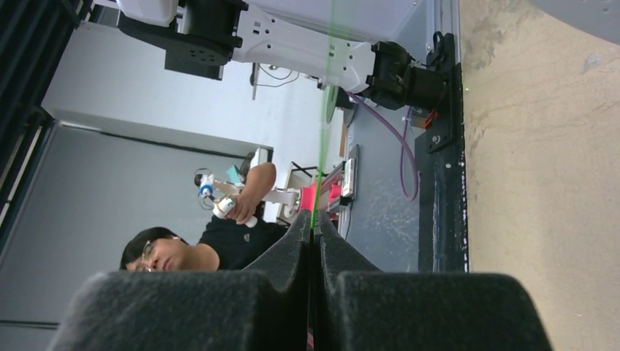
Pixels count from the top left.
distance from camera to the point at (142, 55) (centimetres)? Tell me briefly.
That's 284.8 cm.
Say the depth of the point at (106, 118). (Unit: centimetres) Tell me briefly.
269.0 cm or so.
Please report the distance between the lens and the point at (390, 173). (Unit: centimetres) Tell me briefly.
Its depth is about 68.2 cm.
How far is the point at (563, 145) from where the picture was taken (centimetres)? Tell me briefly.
It's 30.9 cm away.
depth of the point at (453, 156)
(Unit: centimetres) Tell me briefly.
About 47.6 cm from the camera.
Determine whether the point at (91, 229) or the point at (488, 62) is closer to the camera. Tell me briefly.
The point at (488, 62) sits closer.
